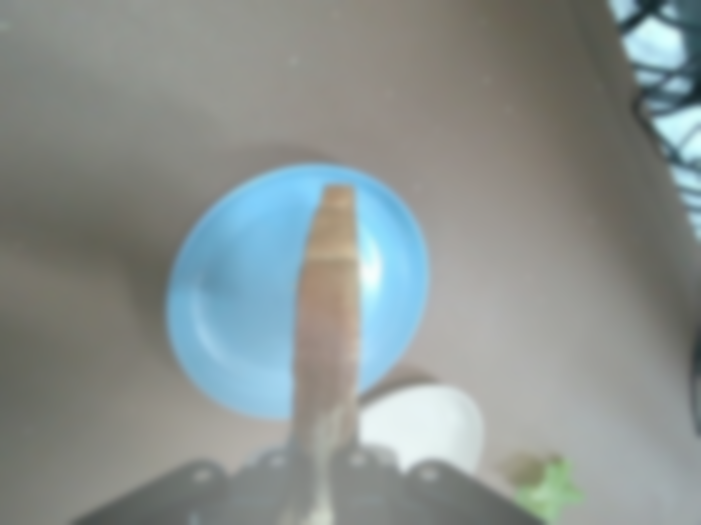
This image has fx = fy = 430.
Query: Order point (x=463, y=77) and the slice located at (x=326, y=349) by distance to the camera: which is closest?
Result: That would be the slice located at (x=326, y=349).
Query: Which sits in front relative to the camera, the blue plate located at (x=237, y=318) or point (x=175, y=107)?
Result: Point (x=175, y=107), by the look of it.
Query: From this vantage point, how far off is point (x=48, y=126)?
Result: 23.4 cm, roughly.
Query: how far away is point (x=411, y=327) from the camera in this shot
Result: About 36.3 cm from the camera.
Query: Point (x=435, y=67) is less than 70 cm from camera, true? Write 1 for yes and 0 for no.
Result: 1
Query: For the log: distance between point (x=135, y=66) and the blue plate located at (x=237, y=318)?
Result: They're about 17.1 cm apart.
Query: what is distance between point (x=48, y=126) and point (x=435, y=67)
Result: Straight line: 25.9 cm.
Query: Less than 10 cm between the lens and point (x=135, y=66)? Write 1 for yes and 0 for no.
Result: 0
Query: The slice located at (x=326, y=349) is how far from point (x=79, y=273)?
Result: Close to 23.9 cm.
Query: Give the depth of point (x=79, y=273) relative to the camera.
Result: Looks like 26.4 cm.
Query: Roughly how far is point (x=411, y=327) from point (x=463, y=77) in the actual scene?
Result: Looks like 20.8 cm.
